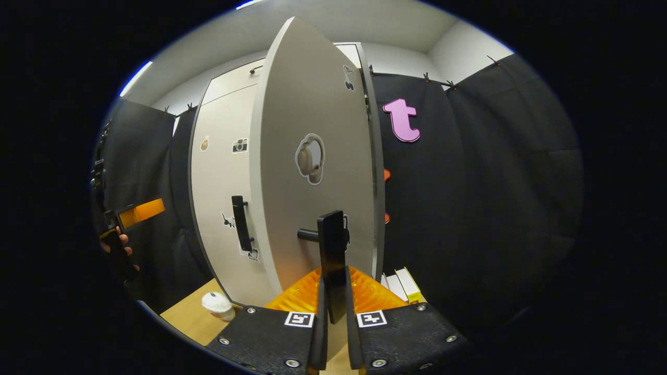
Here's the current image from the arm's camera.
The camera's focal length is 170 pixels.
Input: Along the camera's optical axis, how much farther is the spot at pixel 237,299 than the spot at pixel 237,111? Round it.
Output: ~2in
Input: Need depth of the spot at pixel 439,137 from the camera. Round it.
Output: ~26in
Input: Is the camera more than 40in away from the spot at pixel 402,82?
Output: No
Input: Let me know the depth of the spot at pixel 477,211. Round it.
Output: ~23in
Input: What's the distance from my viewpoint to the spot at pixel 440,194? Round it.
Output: ~27in
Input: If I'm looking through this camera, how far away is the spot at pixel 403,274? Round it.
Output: ~16in
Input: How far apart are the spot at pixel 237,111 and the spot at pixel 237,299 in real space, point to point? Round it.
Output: ~22in
